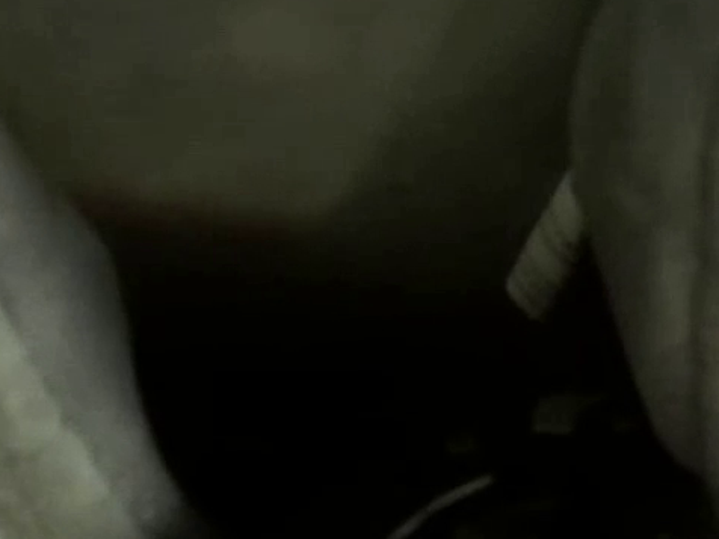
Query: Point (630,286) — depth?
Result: 10.8 cm
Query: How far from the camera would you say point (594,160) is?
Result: 10.8 cm
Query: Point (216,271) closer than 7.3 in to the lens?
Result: Yes
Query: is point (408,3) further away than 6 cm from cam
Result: Yes
